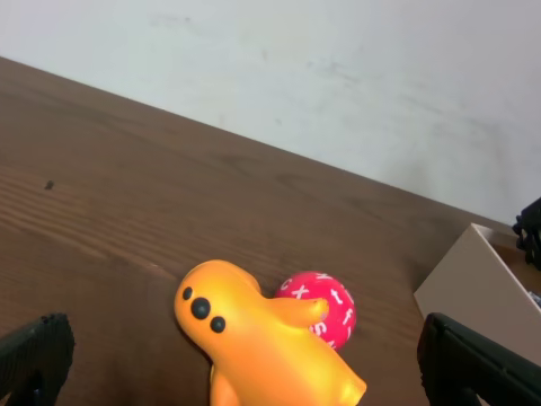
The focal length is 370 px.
Question: Along the viewing direction, how far away is the spot at (53, 355)? [inches] Digits only.
Answer: 3.3

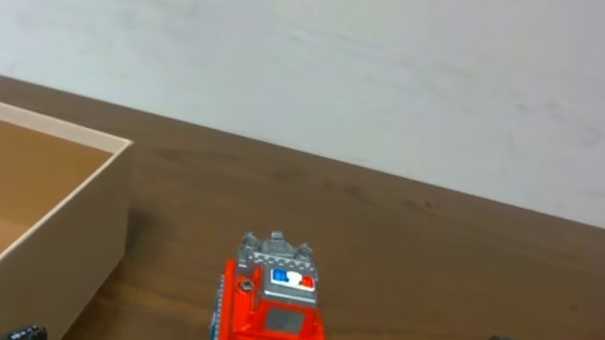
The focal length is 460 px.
Question: Along the viewing direction, how far away is the spot at (77, 208)? [inches] Digits only.
Answer: 9.6

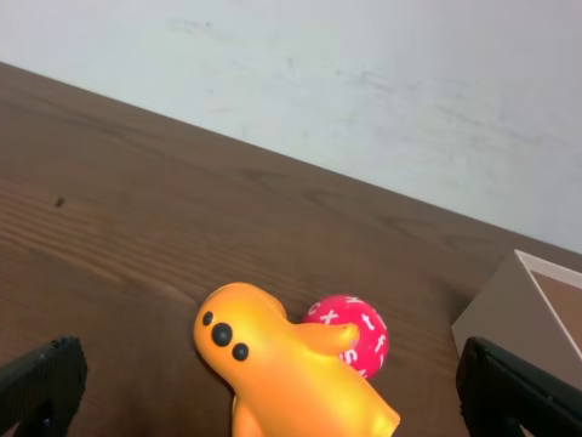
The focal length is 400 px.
Question: Along the viewing direction, how far away is the spot at (376, 244)? [inches] Digits only.
Answer: 19.1

